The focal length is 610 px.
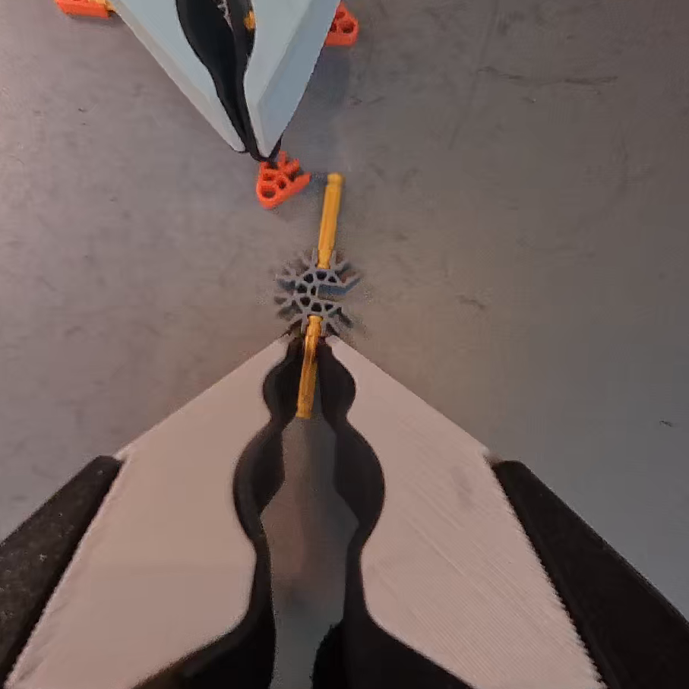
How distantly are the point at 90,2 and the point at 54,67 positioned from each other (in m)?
0.019

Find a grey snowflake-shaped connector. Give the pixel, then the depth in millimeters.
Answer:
[317, 296], 159 millimeters

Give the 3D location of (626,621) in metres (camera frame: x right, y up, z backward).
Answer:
(0.033, -0.033, -0.070)

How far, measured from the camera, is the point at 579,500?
0.495 ft

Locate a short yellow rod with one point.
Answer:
(306, 384)

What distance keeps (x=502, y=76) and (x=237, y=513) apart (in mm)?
146

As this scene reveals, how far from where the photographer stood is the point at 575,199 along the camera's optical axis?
170 mm

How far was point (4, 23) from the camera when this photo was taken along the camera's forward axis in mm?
172

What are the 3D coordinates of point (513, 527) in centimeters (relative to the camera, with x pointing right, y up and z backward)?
(2.3, -2.6, -8.3)

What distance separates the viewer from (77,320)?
0.154m

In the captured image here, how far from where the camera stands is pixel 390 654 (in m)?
0.066

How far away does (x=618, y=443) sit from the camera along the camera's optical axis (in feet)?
0.509

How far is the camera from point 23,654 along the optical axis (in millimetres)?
63

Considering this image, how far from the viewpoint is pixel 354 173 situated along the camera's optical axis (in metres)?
0.168
